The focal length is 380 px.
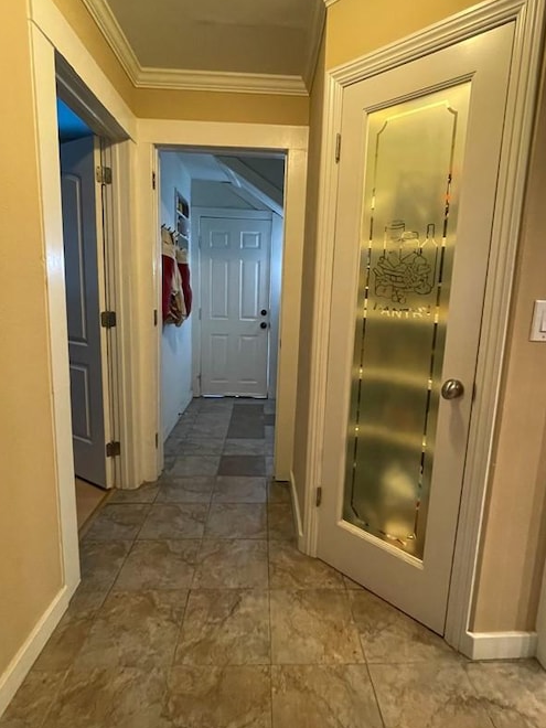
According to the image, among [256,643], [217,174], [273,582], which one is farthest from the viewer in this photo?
[217,174]

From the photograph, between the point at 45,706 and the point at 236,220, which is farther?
the point at 236,220

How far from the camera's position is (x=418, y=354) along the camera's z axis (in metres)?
1.36

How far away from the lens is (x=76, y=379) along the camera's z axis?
2340 millimetres

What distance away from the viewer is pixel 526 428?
3.93 feet

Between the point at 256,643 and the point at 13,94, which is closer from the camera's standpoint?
the point at 13,94

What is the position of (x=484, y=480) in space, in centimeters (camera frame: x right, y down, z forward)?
(68, 37, 123)

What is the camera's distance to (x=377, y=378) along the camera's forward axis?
149cm

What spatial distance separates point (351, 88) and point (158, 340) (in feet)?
5.52

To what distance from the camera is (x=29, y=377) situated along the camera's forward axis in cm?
122

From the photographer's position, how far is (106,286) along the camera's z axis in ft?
7.01

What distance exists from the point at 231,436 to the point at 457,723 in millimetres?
2423

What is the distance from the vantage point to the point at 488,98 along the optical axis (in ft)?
3.56

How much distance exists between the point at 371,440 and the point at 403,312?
53 cm

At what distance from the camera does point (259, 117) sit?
2143 millimetres

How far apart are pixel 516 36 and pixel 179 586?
220cm

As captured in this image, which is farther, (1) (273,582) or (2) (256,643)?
(1) (273,582)

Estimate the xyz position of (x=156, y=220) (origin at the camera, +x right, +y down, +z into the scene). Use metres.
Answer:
(-0.67, -0.84, 2.21)

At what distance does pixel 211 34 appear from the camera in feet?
5.70

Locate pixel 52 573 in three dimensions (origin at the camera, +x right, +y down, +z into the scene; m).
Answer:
(-0.78, 0.74, 1.42)

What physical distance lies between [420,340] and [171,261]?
2257mm

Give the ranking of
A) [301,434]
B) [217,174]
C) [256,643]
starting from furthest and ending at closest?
[217,174]
[301,434]
[256,643]

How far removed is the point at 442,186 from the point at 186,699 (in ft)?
5.84
